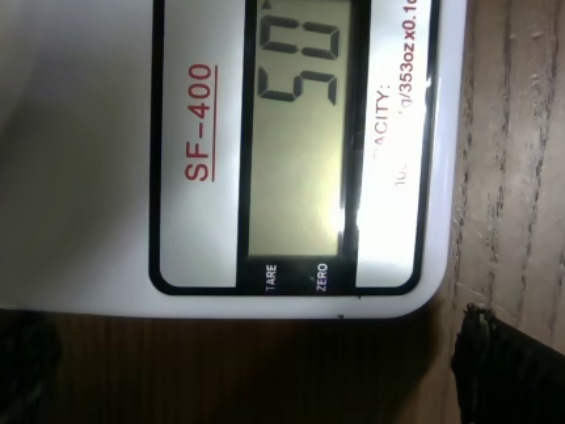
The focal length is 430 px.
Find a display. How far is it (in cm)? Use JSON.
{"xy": [296, 214], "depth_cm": 8.8}
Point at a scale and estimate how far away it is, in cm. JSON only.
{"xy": [273, 169], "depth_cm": 8.7}
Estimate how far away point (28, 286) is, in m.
0.088
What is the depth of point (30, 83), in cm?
8.3
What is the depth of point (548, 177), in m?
0.101
